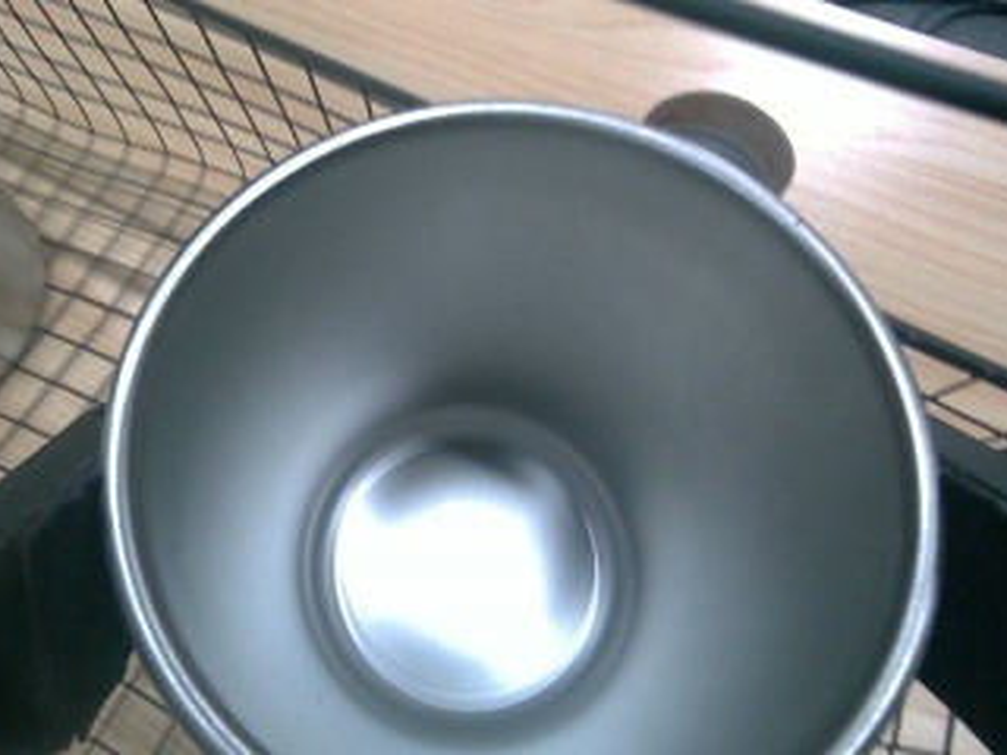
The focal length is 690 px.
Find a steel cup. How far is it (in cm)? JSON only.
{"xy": [523, 438], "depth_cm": 11.6}
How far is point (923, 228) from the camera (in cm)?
21.1
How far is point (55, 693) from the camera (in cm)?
6.3
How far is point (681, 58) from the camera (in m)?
0.24
